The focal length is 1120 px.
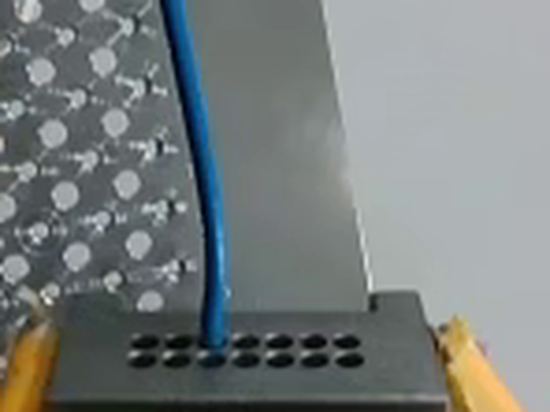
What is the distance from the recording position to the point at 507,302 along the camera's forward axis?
400 millimetres

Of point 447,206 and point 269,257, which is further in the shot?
point 447,206

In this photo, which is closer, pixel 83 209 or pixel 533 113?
pixel 83 209

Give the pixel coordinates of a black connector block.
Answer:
[235,354]

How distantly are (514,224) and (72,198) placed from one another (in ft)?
0.515

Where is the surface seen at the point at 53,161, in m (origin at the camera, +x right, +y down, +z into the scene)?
(-0.069, -0.014, 0.348)

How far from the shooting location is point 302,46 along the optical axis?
0.360m

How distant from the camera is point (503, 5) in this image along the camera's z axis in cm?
39.7

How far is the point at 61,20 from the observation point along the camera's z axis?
34.6cm

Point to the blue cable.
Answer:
(180, 12)

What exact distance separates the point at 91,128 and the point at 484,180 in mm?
141

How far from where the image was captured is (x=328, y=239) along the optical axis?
36.5cm

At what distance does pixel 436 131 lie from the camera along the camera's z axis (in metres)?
0.392

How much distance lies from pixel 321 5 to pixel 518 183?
0.325 feet

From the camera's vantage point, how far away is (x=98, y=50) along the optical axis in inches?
13.74

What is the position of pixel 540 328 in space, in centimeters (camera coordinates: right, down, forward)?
(9.5, 4.4, 40.4)

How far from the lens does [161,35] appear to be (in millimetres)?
352

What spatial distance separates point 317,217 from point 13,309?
102 millimetres
